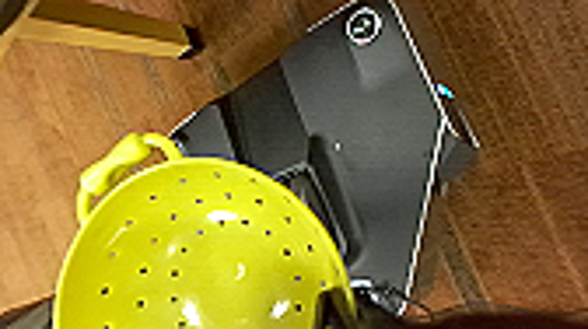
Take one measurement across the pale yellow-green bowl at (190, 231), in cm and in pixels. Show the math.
Actual span ≈ 10.7 cm
Opposite edges: (78, 231), (327, 231)
Span in pixels = 327 - 78 = 249 px
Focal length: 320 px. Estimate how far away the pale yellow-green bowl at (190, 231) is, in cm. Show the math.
Distance from the camera = focal length · actual span / span in pixels = 320 · 10.7 / 249 = 13.8 cm
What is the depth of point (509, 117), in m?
0.670
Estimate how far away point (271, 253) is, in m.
0.151
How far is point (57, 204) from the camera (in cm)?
179.4
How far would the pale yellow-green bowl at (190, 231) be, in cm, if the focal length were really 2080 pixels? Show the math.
Distance from the camera = focal length · actual span / span in pixels = 2080 · 10.7 / 249 = 89.4 cm
